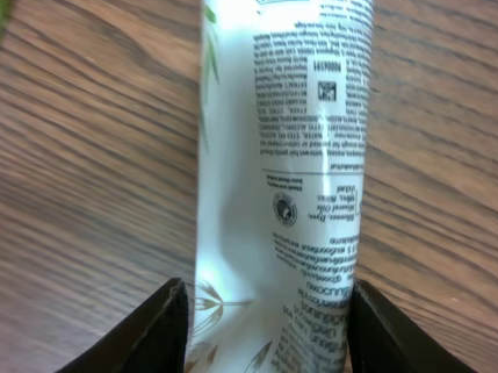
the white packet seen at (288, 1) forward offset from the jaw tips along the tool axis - 2.1 centimetres
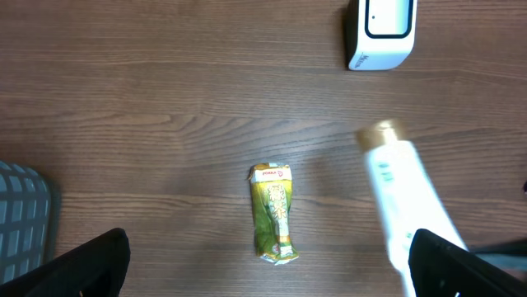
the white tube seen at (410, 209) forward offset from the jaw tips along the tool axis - 12.1 centimetres
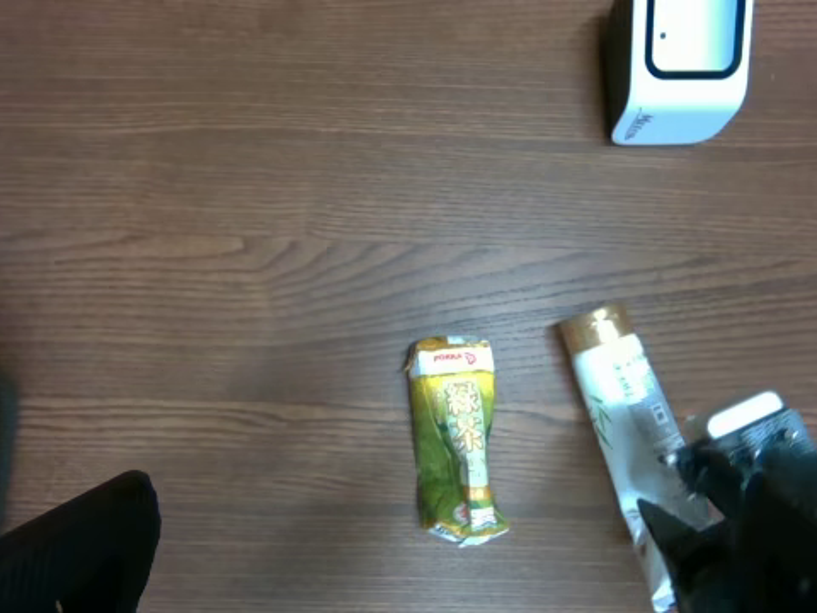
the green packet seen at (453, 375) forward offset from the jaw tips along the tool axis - 24.3 centimetres
